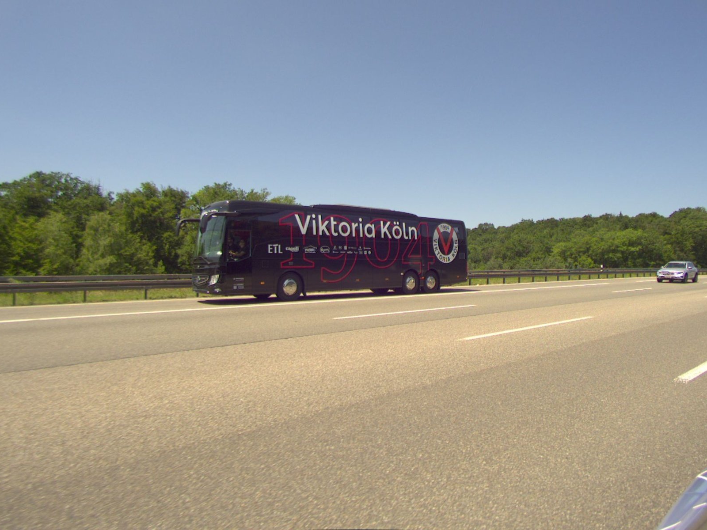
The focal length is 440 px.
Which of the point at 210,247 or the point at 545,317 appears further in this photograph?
the point at 210,247

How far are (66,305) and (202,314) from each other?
5.91m

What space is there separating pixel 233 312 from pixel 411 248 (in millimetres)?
9452

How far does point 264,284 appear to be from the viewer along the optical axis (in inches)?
589

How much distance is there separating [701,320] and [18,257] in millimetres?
52012

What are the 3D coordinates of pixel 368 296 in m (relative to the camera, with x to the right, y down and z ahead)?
(0.64, 1.24, 18.33)

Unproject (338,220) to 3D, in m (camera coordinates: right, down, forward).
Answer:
(-0.57, -1.68, 17.04)

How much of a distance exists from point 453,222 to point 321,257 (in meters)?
7.99

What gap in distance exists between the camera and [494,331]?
9283 mm

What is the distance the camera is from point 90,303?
15050 mm

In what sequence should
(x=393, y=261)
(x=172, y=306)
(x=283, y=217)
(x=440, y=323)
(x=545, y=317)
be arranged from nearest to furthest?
(x=440, y=323) → (x=545, y=317) → (x=172, y=306) → (x=283, y=217) → (x=393, y=261)

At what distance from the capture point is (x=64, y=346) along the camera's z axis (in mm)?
7365

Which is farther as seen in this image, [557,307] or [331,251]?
[331,251]

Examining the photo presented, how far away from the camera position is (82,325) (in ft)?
31.5

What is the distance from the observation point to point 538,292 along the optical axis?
68.8ft

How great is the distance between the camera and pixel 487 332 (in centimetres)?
920

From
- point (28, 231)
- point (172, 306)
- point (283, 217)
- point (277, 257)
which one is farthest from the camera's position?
point (28, 231)

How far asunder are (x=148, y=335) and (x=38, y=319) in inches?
154

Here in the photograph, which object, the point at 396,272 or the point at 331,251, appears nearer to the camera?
the point at 331,251

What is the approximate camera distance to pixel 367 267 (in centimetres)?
1782

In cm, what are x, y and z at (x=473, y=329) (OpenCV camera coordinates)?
(260, 135, 951)

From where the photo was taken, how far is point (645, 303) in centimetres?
1597

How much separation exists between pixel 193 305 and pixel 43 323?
464 cm
